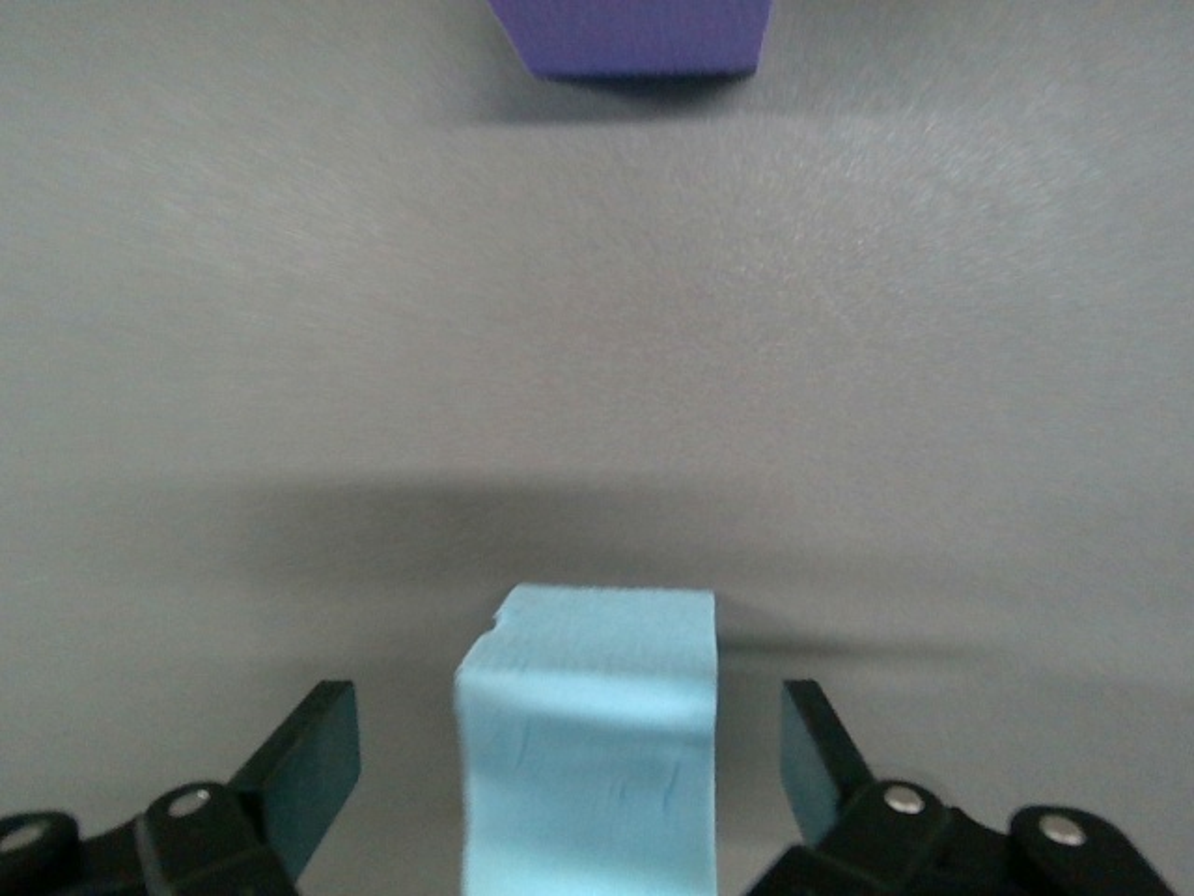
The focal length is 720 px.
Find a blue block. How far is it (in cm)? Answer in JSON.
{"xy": [592, 738], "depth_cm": 15.3}
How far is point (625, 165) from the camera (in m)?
0.197
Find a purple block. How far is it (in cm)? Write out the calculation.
Pixel: (637, 34)
Edges: (510, 40), (762, 40)
Size in pixels = 762 - 510 = 252 px
Physical size: about 6.1 cm
Depth = focal length * physical size / size in pixels = 720 * 6.1 / 252 = 17.4 cm
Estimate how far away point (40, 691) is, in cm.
24.0
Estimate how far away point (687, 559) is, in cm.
20.9
